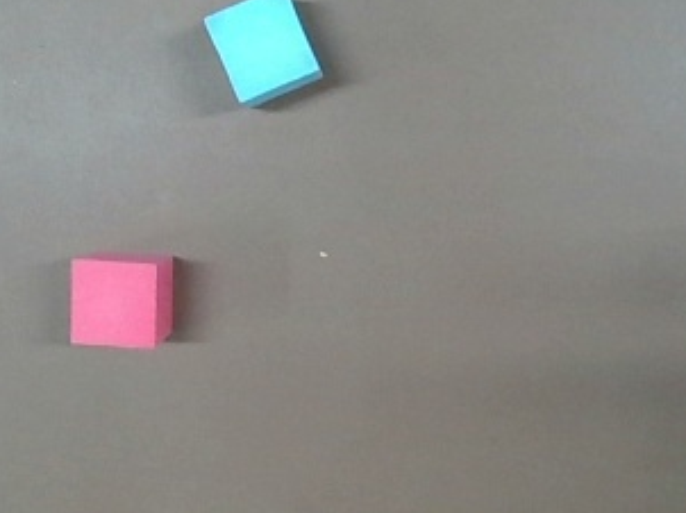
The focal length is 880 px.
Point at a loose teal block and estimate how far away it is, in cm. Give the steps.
Location: (264, 46)
Edges: (244, 1), (284, 95)
Size in the image = sqrt((284 - 244)^2 + (95 - 1)^2) = 102 px
True size ≈ 6.7 cm
Depth = focal length * true size / size in the image = 880 * 6.7 / 102 = 57.8 cm
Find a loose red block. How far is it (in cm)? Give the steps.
Location: (121, 305)
Edges: (122, 257), (122, 348)
Size in the image = 348 - 257 = 91 px
True size ≈ 6.3 cm
Depth = focal length * true size / size in the image = 880 * 6.3 / 91 = 60.9 cm
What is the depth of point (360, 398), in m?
0.665
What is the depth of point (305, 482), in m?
0.673
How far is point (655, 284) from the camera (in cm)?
65.3
